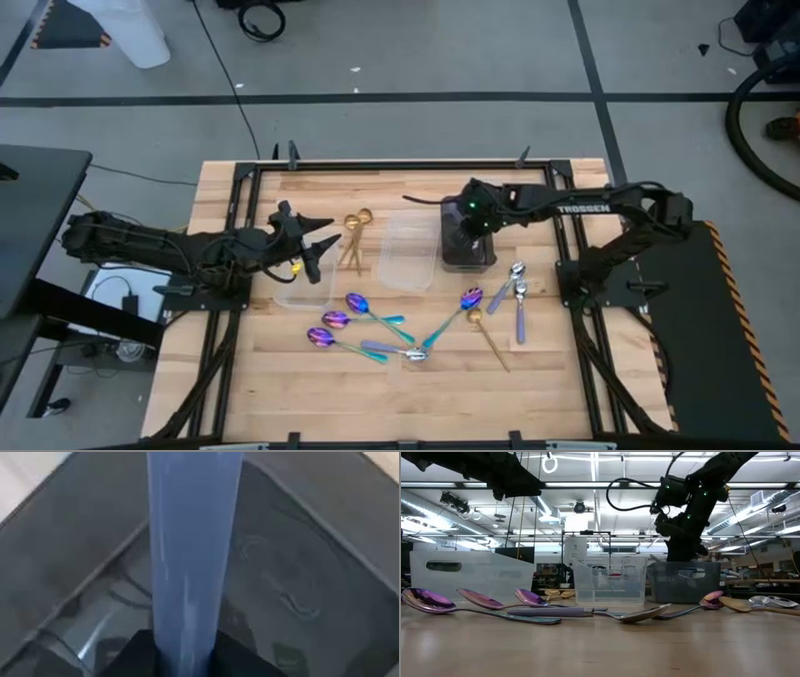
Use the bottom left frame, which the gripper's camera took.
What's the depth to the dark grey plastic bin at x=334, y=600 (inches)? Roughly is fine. ~7 in
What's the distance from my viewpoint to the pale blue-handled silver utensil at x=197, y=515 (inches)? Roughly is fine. ~3 in
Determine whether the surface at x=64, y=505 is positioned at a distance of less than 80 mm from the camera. no
